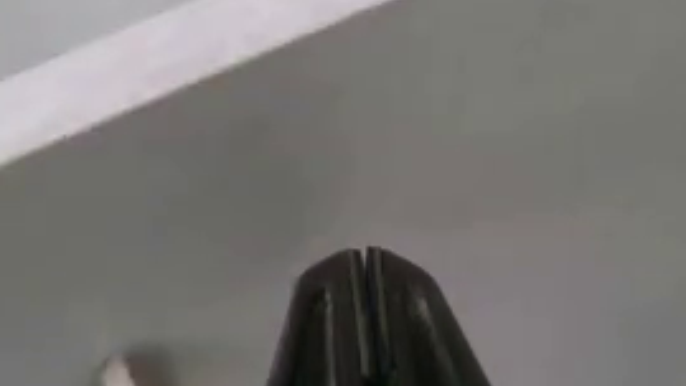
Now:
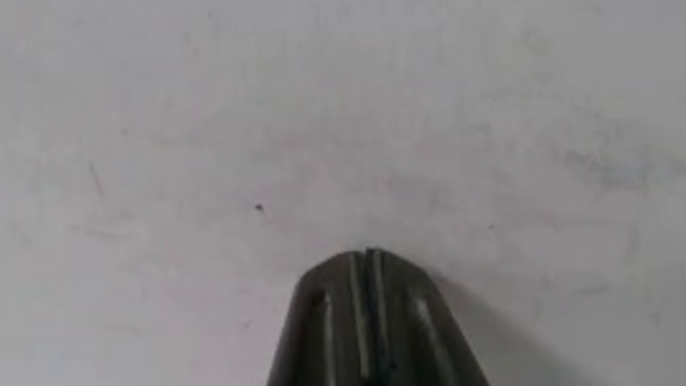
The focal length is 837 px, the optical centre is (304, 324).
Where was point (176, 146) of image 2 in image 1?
out of view
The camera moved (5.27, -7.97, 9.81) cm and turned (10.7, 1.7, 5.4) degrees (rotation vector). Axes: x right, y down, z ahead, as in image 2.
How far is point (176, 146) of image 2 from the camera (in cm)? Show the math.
In image 1: out of view, so can't triangulate
Estimated depth: about 13.8 cm
